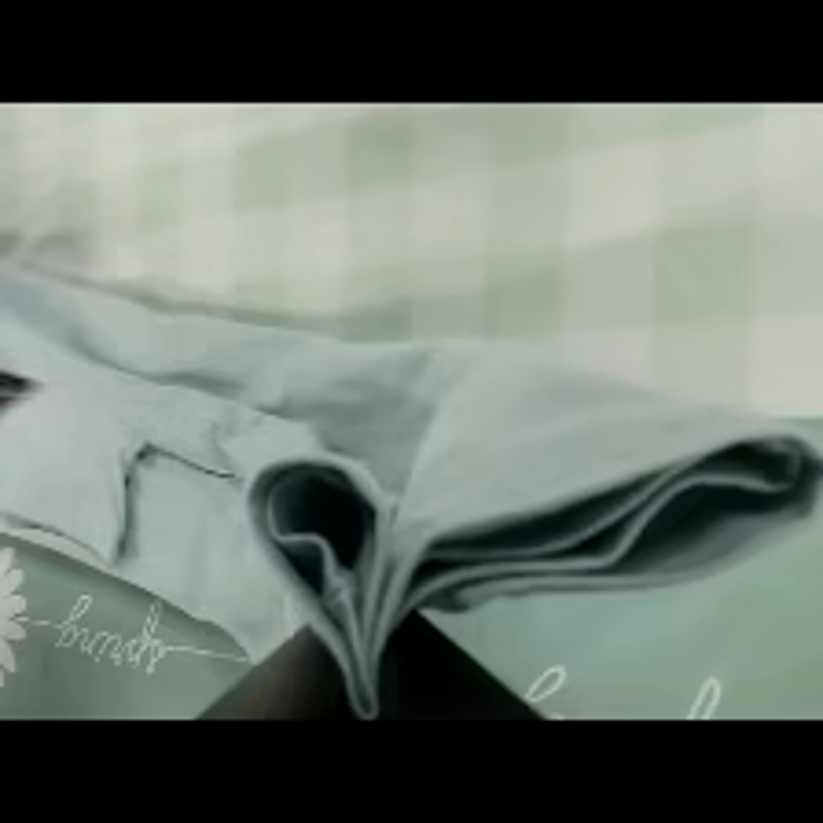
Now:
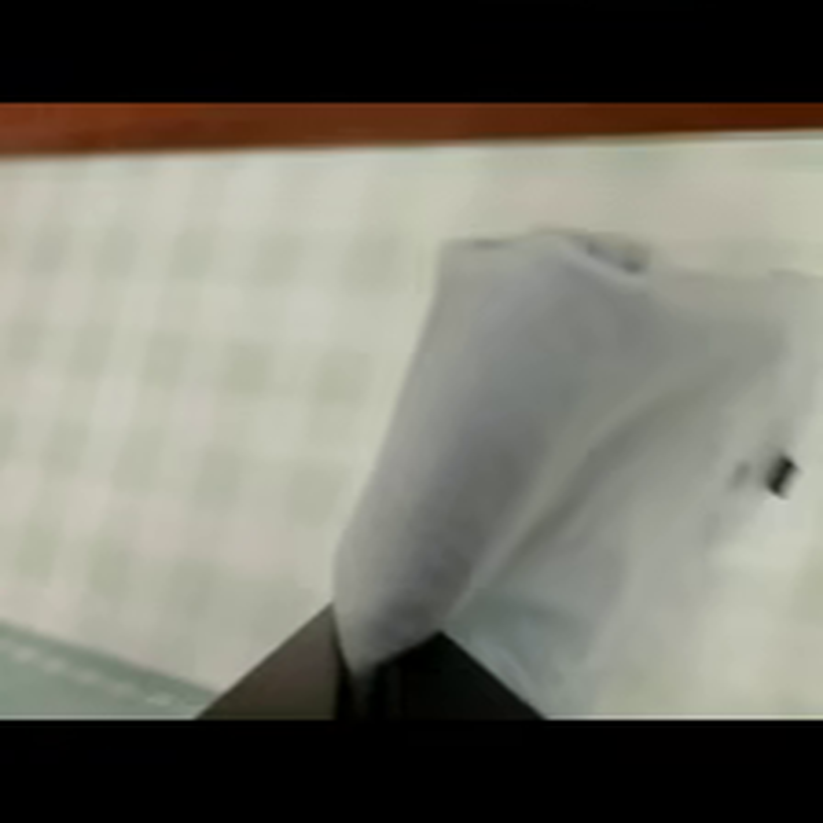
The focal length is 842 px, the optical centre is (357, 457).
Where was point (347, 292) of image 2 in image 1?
out of view
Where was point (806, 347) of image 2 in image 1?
out of view
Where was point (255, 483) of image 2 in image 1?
[114, 212]
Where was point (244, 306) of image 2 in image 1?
out of view
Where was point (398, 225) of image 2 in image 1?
out of view
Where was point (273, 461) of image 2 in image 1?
[127, 182]
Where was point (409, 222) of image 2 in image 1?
out of view
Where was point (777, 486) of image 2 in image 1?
out of view
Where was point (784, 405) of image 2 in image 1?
out of view
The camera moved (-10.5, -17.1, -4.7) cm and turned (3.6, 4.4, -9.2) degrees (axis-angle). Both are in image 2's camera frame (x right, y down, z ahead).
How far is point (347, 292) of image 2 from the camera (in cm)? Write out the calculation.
In image 1: out of view, so can't triangulate
Depth by eye ≈ 57.8 cm
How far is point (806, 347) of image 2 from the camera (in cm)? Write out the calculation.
In image 1: out of view, so can't triangulate
Depth by eye ≈ 44.4 cm
